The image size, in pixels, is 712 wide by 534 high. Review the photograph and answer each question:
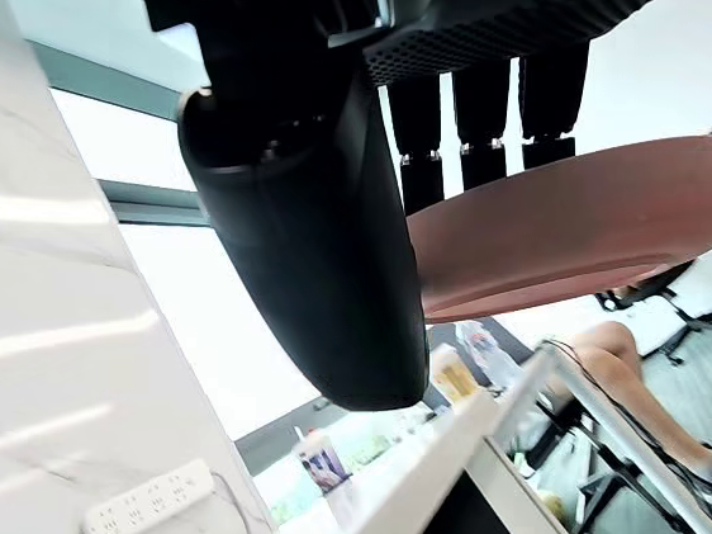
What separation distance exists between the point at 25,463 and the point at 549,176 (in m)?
0.812

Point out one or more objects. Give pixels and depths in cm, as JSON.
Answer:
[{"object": "white wall socket strip", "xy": [148, 504], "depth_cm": 64.9}]

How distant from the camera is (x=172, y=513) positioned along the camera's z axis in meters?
0.660

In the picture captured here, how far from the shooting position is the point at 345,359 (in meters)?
0.086

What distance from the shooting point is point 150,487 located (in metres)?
0.665

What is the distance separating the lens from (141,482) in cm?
67.1

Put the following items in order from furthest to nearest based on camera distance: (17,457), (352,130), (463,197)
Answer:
(17,457) → (463,197) → (352,130)

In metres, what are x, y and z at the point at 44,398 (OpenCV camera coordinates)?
(-0.525, 0.222, 0.653)

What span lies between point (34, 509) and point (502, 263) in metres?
0.788

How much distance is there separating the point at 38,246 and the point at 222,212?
0.961m

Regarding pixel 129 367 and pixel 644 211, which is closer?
pixel 644 211

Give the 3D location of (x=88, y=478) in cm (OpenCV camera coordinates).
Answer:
(-43.5, 34.4, 63.0)

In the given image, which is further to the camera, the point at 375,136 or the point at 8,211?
the point at 8,211

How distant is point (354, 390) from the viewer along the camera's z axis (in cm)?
10.0

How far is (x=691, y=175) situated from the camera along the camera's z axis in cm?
8.1

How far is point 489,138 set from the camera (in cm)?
12.2

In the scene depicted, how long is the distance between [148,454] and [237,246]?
80.5 centimetres

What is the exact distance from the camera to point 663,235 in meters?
0.082
